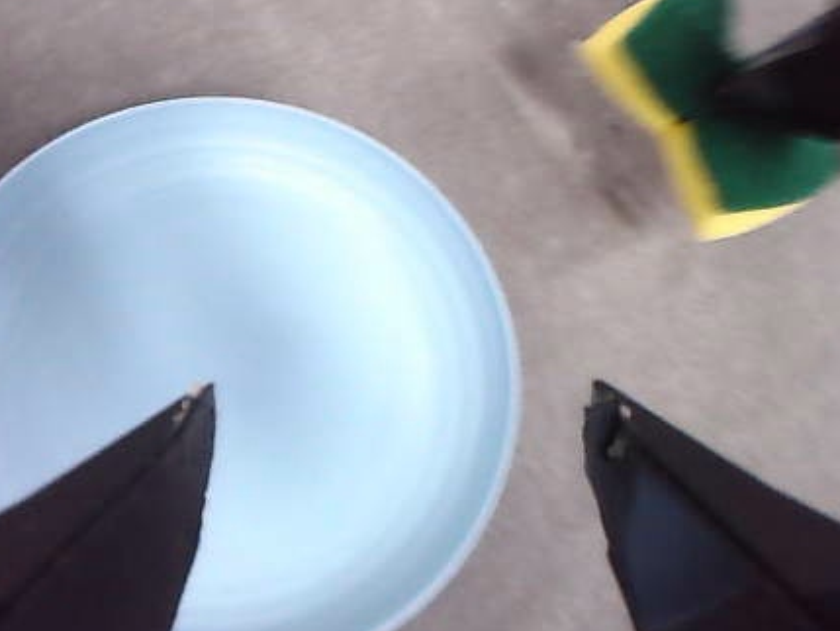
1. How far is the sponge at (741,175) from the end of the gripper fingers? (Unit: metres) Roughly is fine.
0.26 m.
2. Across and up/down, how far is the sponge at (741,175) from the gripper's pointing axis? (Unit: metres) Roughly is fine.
0.13 m right; 0.03 m down.
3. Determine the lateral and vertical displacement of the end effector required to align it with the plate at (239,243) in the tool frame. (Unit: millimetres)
62 mm left; 51 mm down.
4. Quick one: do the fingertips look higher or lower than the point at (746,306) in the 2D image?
Lower.
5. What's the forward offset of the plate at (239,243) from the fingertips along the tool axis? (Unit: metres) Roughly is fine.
0.21 m.
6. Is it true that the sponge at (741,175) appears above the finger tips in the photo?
Yes.
